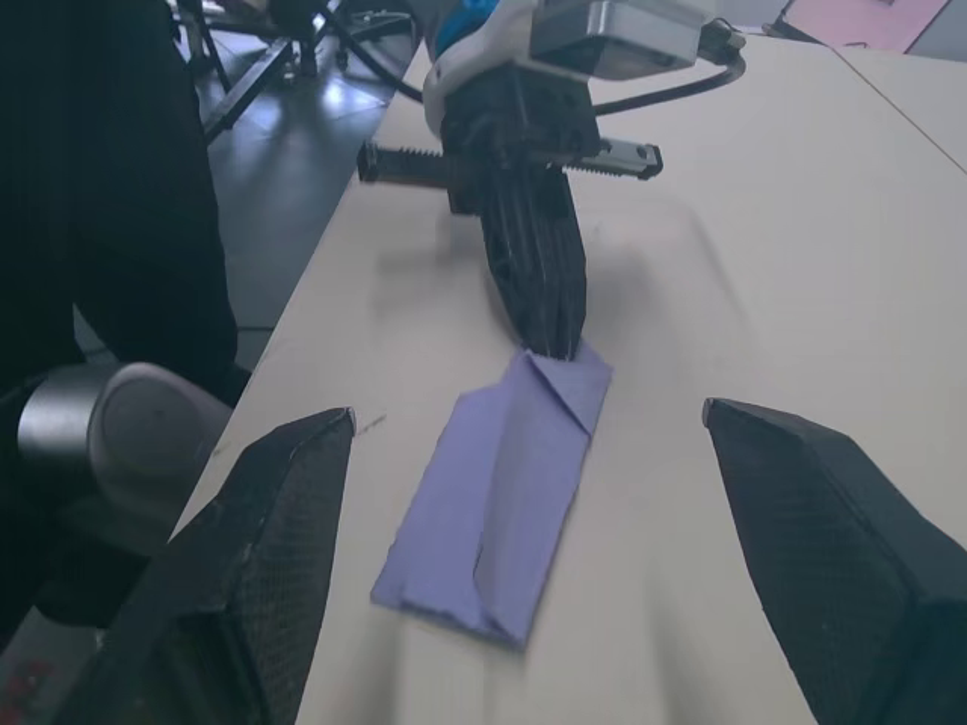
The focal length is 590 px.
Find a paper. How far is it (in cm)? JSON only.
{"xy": [499, 482], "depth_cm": 17.4}
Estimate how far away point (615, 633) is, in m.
0.151
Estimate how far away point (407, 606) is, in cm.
14.7
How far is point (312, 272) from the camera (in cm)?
23.0
